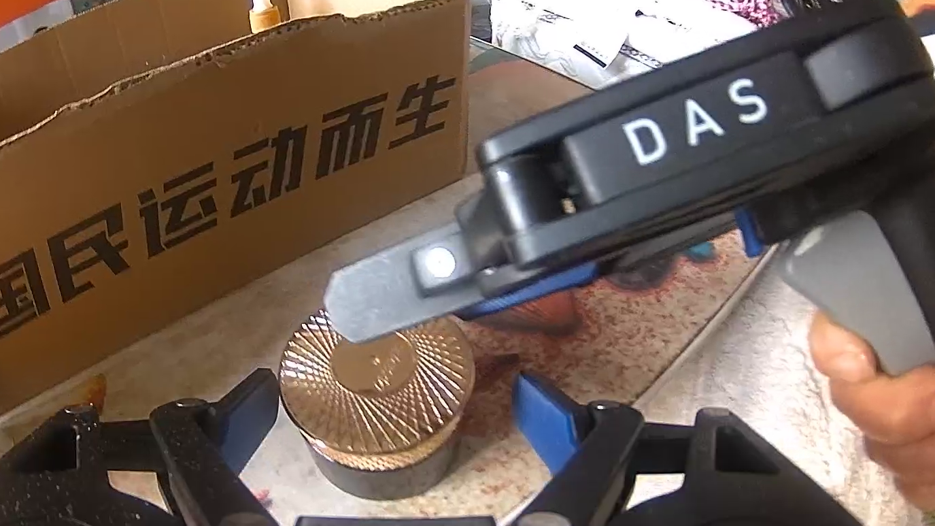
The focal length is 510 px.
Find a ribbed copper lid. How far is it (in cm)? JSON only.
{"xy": [377, 405], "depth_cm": 12.9}
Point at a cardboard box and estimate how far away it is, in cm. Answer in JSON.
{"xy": [105, 177], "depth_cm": 16.1}
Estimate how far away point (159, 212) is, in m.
0.184
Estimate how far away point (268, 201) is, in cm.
21.5
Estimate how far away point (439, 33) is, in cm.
21.5
